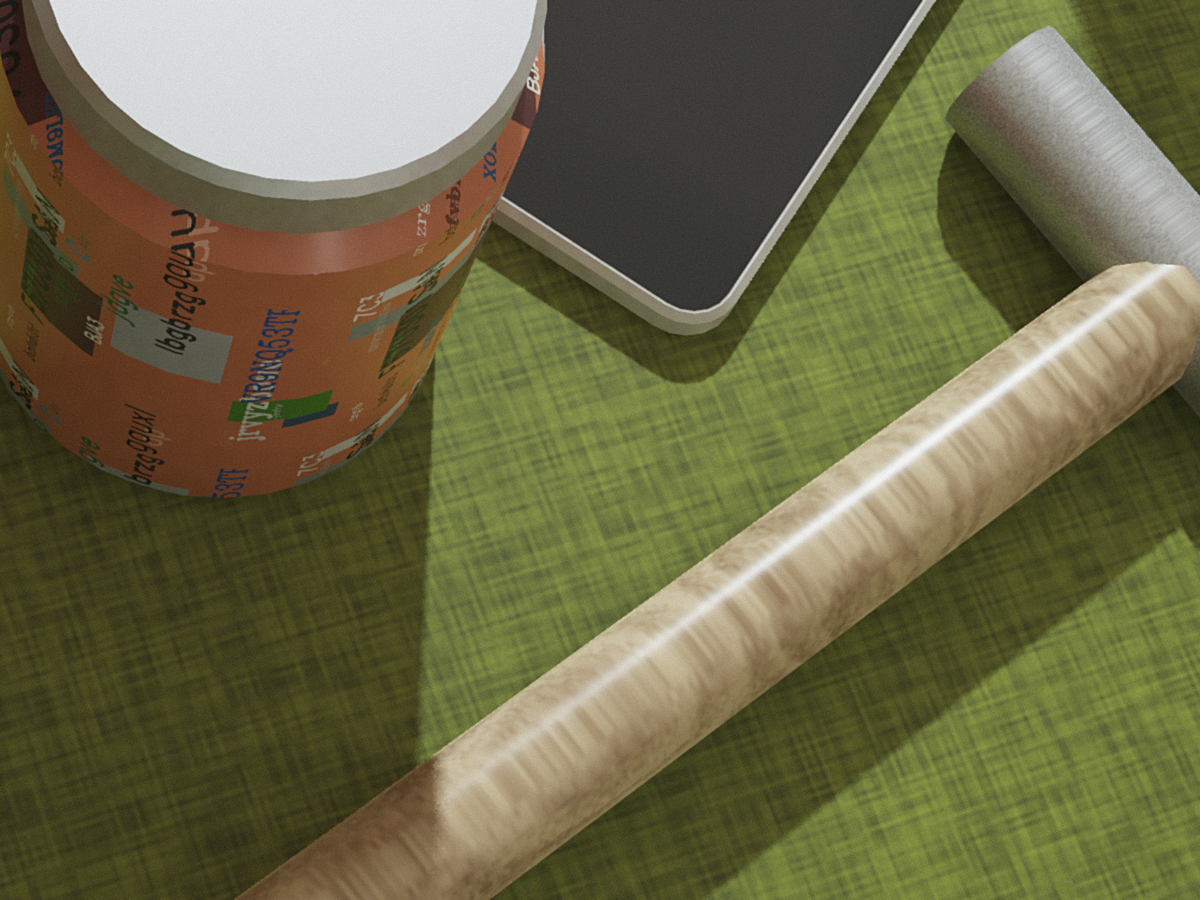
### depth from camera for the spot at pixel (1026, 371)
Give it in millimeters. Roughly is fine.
579

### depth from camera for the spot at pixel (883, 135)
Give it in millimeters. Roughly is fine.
621

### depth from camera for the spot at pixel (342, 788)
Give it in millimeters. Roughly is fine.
548

